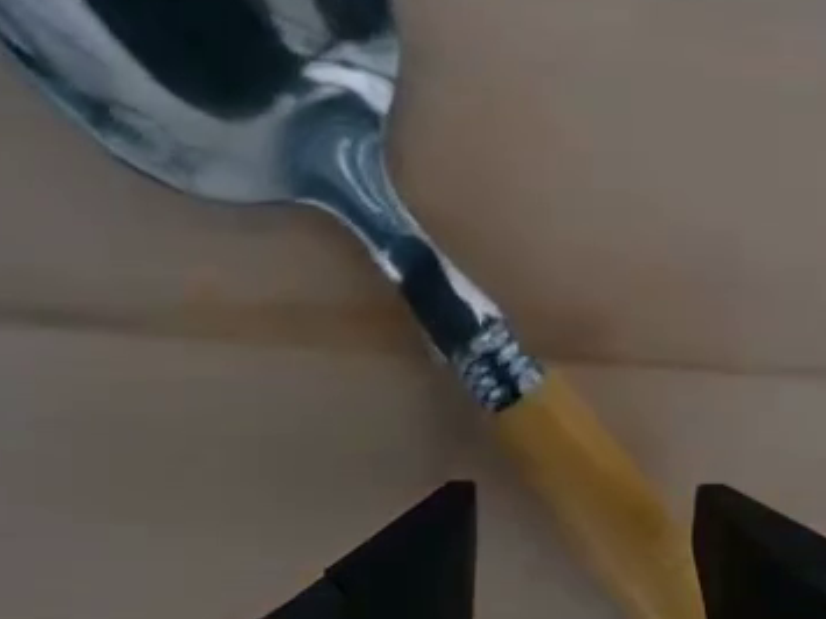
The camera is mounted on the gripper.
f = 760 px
How much do the fingers need to go left or right to get in line with the spoon at <359, 198>? Measure in cm.
Answer: left by 3.0
How far above or below the gripper's pointing line does the spoon at <359, 198> sit in the in-hand camera? Measure in cm.
Answer: up by 4.6
How far does the camera sit from the spoon at <359, 198>? Measure in cm. Number only.
Answer: 9.2
